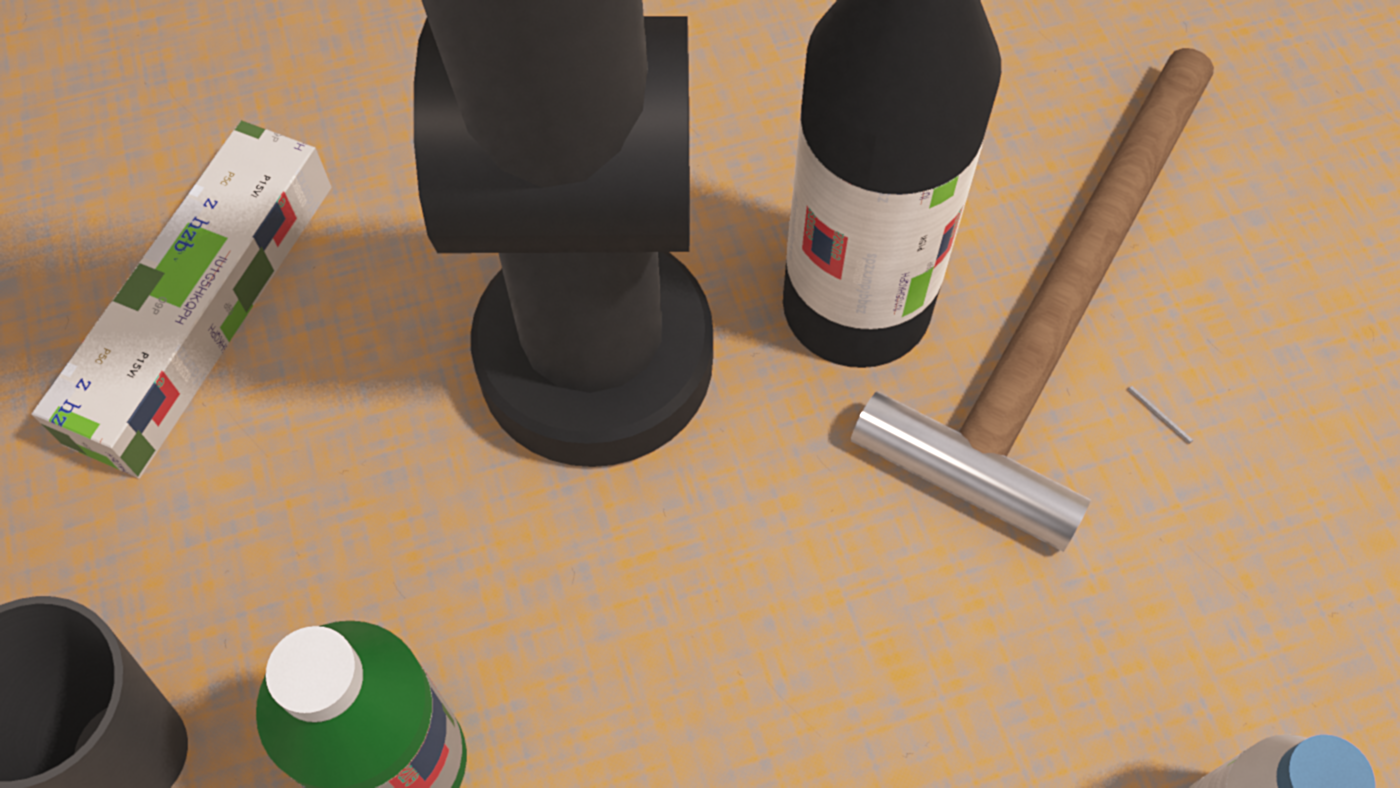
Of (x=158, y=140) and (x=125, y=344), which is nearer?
(x=125, y=344)

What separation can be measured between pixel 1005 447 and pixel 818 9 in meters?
0.29

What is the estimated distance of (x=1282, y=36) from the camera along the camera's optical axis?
79.1 centimetres

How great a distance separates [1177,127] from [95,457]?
567mm

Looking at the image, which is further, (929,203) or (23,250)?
(23,250)

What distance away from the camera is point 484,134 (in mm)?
475

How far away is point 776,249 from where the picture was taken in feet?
2.39

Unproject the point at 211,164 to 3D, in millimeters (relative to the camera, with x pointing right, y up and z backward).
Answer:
(-246, 115, -710)

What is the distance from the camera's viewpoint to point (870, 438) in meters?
0.66

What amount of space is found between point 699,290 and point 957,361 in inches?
5.27

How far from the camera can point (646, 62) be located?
48.6 cm

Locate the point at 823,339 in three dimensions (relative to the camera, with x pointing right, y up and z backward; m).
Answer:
(0.060, 0.026, -0.684)

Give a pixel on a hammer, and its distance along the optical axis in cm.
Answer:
(1042, 337), 67.7 cm

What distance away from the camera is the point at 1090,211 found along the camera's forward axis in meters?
0.71

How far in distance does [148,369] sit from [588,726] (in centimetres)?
26.4

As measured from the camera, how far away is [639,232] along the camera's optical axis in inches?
20.25

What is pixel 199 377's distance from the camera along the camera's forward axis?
0.69 meters

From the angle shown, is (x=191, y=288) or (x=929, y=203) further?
(x=191, y=288)
